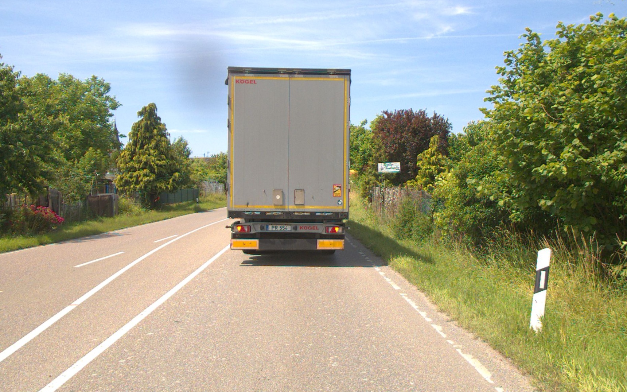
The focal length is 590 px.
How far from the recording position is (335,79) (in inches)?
475

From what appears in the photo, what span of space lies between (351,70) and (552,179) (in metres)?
4.40

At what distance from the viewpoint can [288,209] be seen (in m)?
12.1

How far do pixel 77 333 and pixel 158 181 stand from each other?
122 ft

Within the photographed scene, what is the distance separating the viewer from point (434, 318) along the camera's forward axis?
24.1ft

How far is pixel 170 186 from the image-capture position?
42.3m

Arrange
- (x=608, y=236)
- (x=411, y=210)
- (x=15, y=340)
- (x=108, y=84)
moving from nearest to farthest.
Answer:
1. (x=15, y=340)
2. (x=608, y=236)
3. (x=411, y=210)
4. (x=108, y=84)

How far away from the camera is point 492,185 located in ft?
35.5

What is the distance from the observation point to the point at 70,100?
54.4 m

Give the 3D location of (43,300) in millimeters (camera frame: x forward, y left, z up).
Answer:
(8436, 3870, -1426)

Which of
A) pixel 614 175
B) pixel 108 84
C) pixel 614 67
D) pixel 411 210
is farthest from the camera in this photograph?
pixel 108 84

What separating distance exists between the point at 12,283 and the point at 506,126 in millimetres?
8711

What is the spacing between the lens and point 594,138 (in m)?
8.70

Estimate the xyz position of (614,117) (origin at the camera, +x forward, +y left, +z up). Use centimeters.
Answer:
(859, -438, 109)

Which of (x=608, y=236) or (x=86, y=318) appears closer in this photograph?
(x=86, y=318)

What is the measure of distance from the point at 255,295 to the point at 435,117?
3571cm

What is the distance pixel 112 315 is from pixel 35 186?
16359 millimetres

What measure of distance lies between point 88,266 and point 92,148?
3618cm

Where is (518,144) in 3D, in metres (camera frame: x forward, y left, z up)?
(9.91, -3.45, 0.83)

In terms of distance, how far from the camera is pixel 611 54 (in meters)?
7.89

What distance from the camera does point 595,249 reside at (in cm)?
919

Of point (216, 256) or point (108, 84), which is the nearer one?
point (216, 256)

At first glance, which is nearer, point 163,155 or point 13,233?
point 13,233
